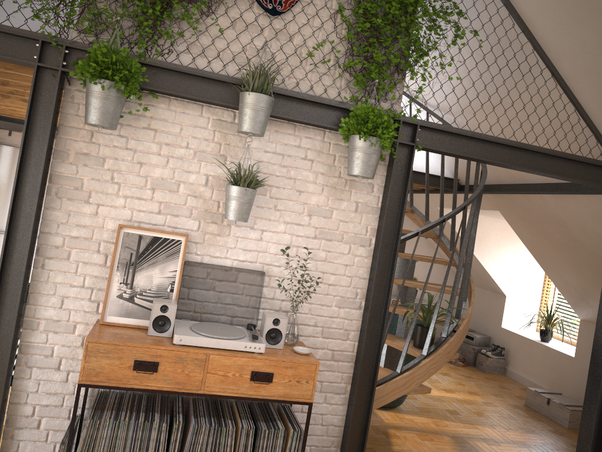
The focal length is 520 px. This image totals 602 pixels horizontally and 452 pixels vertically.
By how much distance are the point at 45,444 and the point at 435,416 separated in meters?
3.64

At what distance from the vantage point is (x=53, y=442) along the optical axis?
3.07 metres

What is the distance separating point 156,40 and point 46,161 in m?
0.95

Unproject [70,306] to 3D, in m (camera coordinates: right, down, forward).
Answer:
(-1.36, 0.61, 3.07)

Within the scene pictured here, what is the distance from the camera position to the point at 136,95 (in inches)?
123

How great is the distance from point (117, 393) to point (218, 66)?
2.05 m

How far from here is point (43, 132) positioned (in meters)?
2.98

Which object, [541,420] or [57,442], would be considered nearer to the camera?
[57,442]

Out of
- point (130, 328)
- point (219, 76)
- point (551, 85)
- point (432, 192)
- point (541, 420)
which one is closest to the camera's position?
point (130, 328)

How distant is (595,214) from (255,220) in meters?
3.18

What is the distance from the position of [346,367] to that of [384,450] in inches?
48.2

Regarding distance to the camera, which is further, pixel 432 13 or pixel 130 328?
pixel 432 13

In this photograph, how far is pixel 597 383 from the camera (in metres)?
3.88

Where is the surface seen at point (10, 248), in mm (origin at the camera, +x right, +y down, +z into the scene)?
(-1649, 254, 2954)

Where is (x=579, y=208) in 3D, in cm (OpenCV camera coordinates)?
(253, 4, 474)

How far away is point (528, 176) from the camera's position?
199 inches

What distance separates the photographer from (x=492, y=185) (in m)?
5.70

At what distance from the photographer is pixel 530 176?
501 centimetres

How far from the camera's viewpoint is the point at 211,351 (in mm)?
2820

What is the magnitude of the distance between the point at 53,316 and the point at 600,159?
406 centimetres

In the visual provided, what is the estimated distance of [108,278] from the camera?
9.89 ft

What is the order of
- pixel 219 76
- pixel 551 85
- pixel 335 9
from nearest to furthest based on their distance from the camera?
pixel 219 76, pixel 335 9, pixel 551 85

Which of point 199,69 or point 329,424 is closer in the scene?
point 199,69
